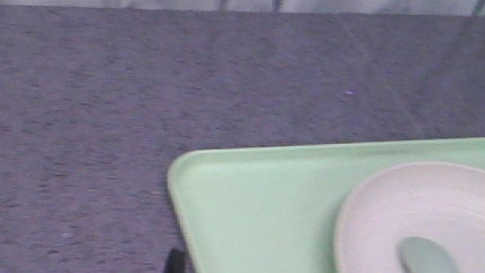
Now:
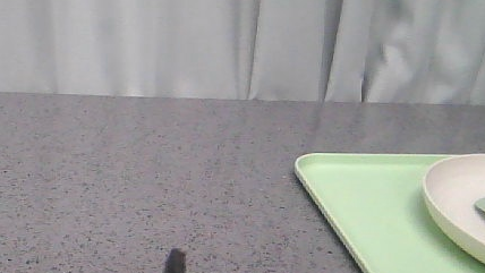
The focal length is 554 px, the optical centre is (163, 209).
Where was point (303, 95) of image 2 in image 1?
[195, 3]
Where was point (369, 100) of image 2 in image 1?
[284, 9]
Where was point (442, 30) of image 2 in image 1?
out of view
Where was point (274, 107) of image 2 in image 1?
[155, 25]
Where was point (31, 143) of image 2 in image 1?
out of view
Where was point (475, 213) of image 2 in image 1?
[395, 265]
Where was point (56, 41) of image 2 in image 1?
out of view
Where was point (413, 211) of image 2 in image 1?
[316, 259]
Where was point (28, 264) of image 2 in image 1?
out of view
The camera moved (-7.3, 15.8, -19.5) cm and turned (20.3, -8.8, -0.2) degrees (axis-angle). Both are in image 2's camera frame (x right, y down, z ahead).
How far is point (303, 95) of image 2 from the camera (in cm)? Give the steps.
Same point in image 1: (195, 3)
Lens distortion: small
Without the rotation = (195, 3) rotated by (-20.3, 8.8, 0.2) degrees = (278, 207)
Disparity in y = 207 - 95 = 112 px
Pixels from centre = 207 - 209 = -2 px
Depth = (focal length * move down - pixels from centre * move ahead) / disparity = (554 * 15.8 - (-2) * (-19.5)) / 112 = (8753.2 - 39) / 112 = 8714.2 / 112 = 77.8 cm
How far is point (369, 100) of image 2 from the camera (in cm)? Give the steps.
Same point in image 1: (284, 9)
Lens distortion: small
Without the rotation = (284, 9) rotated by (-20.3, 8.8, 0.2) degrees = (368, 210)
Disparity in y = 210 - 100 = 110 px
Pixels from centre = 210 - 209 = 1 px
Depth = (focal length * move down - pixels from centre * move ahead) / disparity = (554 * 15.8 - 1 * (-19.5)) / 110 = (8753.2 - (-19.5)) / 110 = 8772.7 / 110 = 79.8 cm
